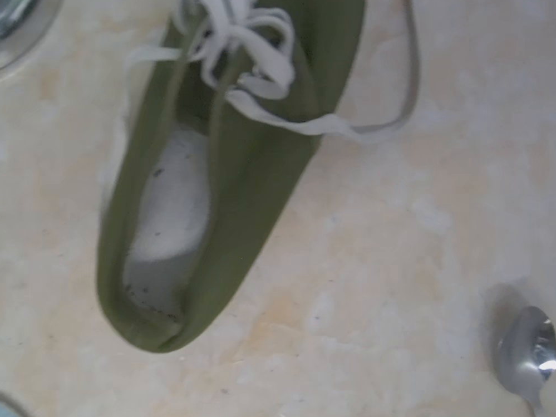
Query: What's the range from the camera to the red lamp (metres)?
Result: No red lamp in view, so I can't say.
Query: Can you see the spoon? Return a boolean.
Result: true
